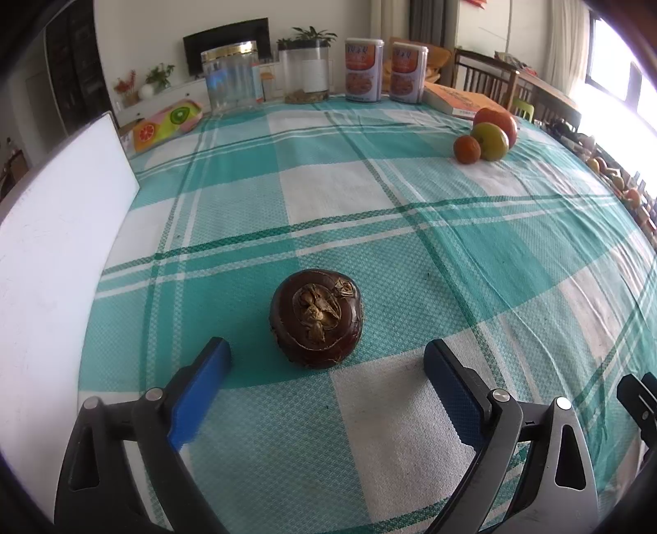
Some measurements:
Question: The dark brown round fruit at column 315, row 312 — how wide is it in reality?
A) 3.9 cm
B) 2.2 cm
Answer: A

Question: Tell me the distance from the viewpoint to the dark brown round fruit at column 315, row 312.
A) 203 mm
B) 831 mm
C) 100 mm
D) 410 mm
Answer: C

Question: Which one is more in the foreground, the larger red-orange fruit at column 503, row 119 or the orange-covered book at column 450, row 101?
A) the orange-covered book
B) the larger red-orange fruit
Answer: B

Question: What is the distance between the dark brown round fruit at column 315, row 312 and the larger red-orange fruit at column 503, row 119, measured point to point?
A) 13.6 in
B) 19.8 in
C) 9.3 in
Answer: A

